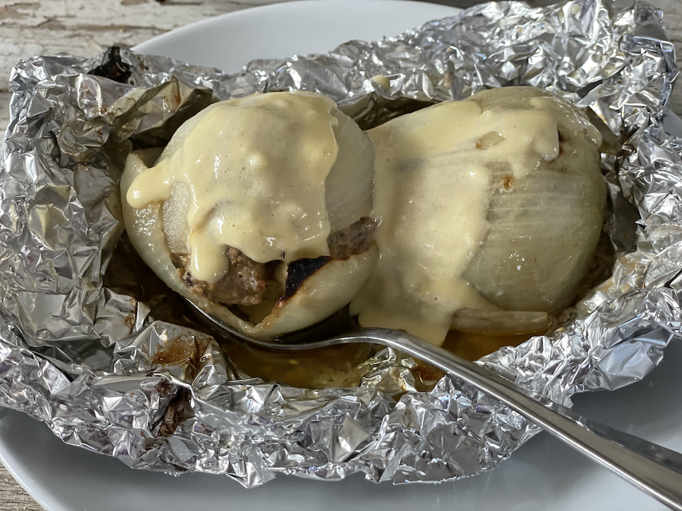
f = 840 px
Out of the surface at column 474, row 31 and the surface at column 264, row 221, closest to the camera is the surface at column 264, row 221.
Looking through the camera, the stuffed onion at column 483, row 214 is about 26.5 centimeters away.
Measured from the camera, the browned meat at column 260, row 274 is 26.1 centimeters away.
